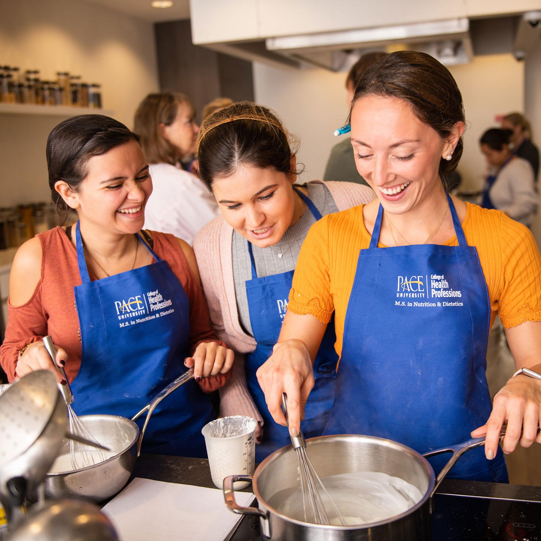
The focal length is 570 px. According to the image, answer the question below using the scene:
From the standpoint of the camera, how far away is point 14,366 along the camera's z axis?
3.99 ft

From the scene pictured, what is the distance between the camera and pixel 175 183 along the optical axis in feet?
7.22

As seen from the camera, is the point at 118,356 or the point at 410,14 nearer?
the point at 118,356

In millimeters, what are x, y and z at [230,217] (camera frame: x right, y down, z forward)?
(-90, -119, 1273)

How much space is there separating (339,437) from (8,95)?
10.1ft

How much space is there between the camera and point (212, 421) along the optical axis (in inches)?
41.1

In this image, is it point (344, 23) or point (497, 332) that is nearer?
point (344, 23)

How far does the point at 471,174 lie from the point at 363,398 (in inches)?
169

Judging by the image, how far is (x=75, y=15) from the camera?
159 inches

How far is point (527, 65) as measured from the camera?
521 centimetres

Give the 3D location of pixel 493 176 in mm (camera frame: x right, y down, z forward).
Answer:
(1627, -685, 4152)

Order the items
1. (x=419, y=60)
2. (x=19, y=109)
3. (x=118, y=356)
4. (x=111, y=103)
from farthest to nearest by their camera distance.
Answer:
1. (x=111, y=103)
2. (x=19, y=109)
3. (x=118, y=356)
4. (x=419, y=60)

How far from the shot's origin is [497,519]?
827mm

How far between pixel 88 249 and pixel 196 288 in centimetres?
28

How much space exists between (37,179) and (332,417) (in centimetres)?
315

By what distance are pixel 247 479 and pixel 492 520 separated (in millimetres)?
362

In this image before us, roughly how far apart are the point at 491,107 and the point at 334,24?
2.62 metres

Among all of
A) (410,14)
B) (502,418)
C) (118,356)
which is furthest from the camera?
(410,14)

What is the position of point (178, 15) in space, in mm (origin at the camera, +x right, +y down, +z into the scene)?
(-773, -2137, 4773)

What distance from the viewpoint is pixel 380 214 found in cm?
116

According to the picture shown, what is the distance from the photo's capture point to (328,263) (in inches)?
45.9

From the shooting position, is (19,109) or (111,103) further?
(111,103)

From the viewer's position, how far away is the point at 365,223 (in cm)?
119
